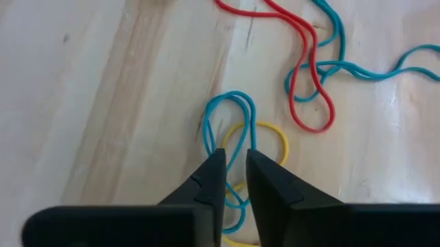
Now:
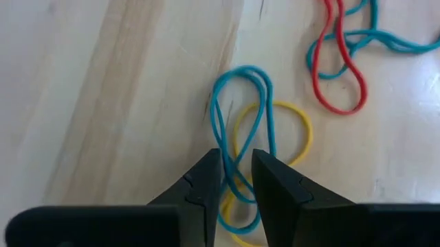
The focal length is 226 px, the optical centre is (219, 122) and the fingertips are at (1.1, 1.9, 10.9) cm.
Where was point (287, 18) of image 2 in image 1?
[270, 49]
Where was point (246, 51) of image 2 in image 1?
[234, 77]
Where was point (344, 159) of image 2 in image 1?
[315, 170]
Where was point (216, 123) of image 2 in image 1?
[207, 140]
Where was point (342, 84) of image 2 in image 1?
[314, 106]
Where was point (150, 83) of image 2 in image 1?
[152, 104]
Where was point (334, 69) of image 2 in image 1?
[308, 93]
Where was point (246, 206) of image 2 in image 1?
[232, 210]
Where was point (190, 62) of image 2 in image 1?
[186, 86]
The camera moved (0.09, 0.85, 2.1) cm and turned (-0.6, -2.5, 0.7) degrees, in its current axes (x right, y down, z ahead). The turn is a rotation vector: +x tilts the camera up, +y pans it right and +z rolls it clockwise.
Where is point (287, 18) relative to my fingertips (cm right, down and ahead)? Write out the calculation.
Match in image 1: (270, 49)
Lens distortion: small
Without the rotation = (270, 49) rotated by (0.6, 2.5, -0.7) degrees = (280, 45)
Shift in y = 45 - 18 = 27 px
Pixels from centre = 45 - 122 = -77 px
Depth = (focal length · move down - pixels from centre · move ahead) / shift = (226 · 0.85 - (-77) · 2.1) / 27 = (192.1 - (-161.7)) / 27 = 353.8 / 27 = 13.1 cm
Right of the camera = (x - centre x) · depth / focal length = (287 - 219) · 13.1 / 226 = 3.9 cm
Down from the camera = (y - centre y) · depth / focal length = (18 - 122) · 13.1 / 226 = -6.0 cm
Offset = (right, down, depth) - fingertips = (3.9, -6.0, 13.1) - (1.1, 1.9, 10.9) = (2.8, -7.9, 2.2) cm
Between the fingers? no
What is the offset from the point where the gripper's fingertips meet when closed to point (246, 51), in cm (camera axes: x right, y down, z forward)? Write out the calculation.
Match in image 1: (234, 77)
Lens distortion: small
Without the rotation = (234, 77) rotated by (0.6, 2.5, -0.7) degrees = (243, 74)
Shift in y = 74 - 51 = 23 px
Pixels from centre = 74 - 122 = -48 px
Depth = (focal length · move down - pixels from centre · move ahead) / shift = (226 · 0.85 - (-48) · 2.1) / 23 = (192.1 - (-100.8)) / 23 = 292.9 / 23 = 12.7 cm
Right of the camera = (x - centre x) · depth / focal length = (246 - 219) · 12.7 / 226 = 1.5 cm
Down from the camera = (y - centre y) · depth / focal length = (51 - 122) · 12.7 / 226 = -4.0 cm
Offset = (right, down, depth) - fingertips = (1.5, -4.0, 12.7) - (1.1, 1.9, 10.9) = (0.4, -5.9, 1.8) cm
Between the fingers? no
